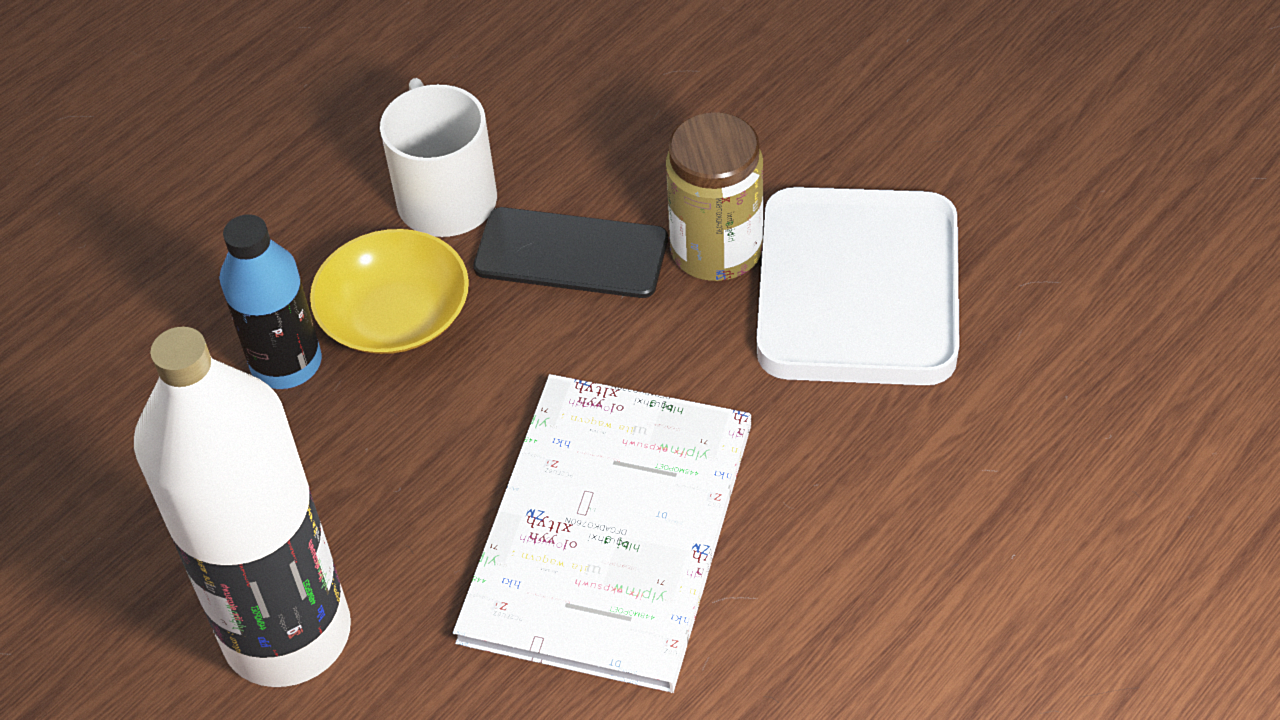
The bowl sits 1.49 m from the camera.
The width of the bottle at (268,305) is 0.05 m.
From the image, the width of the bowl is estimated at 0.12 m.
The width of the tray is 0.15 m.
